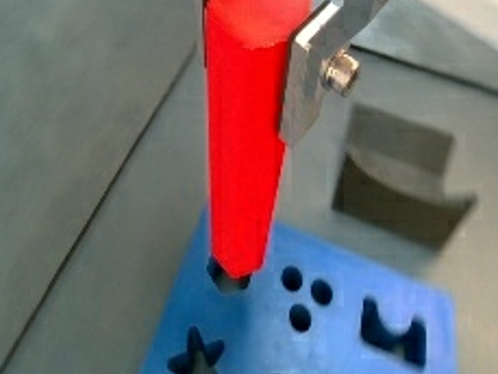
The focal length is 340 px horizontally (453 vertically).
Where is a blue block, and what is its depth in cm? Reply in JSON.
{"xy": [362, 351], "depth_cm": 26.7}
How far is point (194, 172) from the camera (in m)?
0.420
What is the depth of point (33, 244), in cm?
33.7
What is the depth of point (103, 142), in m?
0.405
